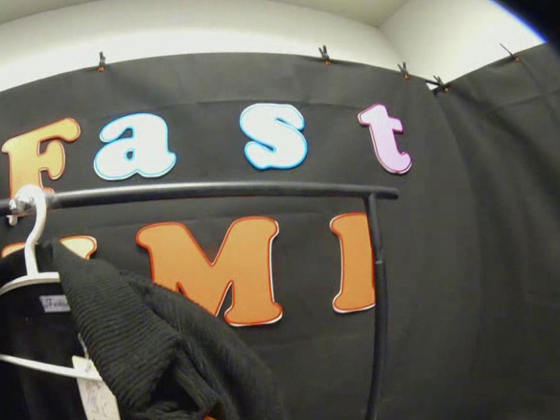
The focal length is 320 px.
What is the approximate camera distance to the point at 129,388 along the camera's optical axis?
90 millimetres

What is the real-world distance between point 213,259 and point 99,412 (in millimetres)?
618

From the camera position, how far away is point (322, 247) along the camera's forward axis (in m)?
0.89

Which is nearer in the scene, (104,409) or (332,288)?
(104,409)

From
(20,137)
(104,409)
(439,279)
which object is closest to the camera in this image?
(104,409)

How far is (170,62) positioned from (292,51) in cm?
50.4

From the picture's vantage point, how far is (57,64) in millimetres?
884

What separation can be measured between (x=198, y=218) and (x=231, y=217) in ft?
0.31

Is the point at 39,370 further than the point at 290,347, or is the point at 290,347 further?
the point at 290,347

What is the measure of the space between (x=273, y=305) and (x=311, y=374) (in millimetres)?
282

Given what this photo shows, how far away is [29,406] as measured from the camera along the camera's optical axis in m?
0.18

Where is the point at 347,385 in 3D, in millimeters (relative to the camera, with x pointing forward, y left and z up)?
(829, -264, -603)

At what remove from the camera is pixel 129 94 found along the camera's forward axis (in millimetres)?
900

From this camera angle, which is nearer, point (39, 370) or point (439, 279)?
point (39, 370)

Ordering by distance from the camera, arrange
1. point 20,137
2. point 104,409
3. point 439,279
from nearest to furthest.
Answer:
1. point 104,409
2. point 20,137
3. point 439,279

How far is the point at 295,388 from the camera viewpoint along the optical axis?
2.562ft

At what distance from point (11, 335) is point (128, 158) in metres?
0.72

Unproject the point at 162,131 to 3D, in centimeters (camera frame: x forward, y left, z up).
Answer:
(87.9, 34.1, 28.9)

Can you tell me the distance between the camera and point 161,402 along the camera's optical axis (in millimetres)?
96

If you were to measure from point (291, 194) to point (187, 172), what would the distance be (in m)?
0.58

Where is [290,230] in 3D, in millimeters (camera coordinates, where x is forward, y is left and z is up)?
(876, -29, -65)

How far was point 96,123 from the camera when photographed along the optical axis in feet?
2.75

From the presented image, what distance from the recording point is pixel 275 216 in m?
0.88
